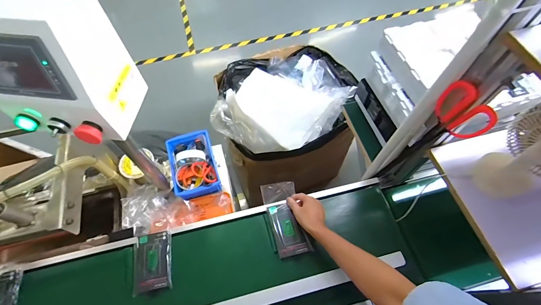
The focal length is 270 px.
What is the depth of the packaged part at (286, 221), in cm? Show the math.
Edge pixels: (275, 183), (296, 255)
Physical span across the view ≈ 19.1 cm
Apparent span = √((296 - 275)² + (255 - 183)²) = 75 px
Distance from the camera = focal length · physical span / apparent span = 270 · 19.1 / 75 = 68.8 cm
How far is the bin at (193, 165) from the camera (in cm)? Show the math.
Edge pixels: (184, 134), (199, 197)
Physical span across the view ≈ 20.5 cm
Apparent span = √((199 - 184)² + (197 - 134)²) = 65 px
Distance from the camera = focal length · physical span / apparent span = 270 · 20.5 / 65 = 85.2 cm
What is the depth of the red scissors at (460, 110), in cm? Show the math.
Edge pixels: (448, 86), (483, 134)
Physical span across the view ≈ 12.5 cm
Apparent span = √((483 - 448)² + (134 - 86)²) = 59 px
Distance from the camera = focal length · physical span / apparent span = 270 · 12.5 / 59 = 57.2 cm
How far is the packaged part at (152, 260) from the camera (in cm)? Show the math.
Edge pixels: (151, 233), (152, 290)
Physical span across the view ≈ 14.2 cm
Apparent span = √((152 - 151)² + (290 - 233)²) = 57 px
Distance from the camera = focal length · physical span / apparent span = 270 · 14.2 / 57 = 67.3 cm
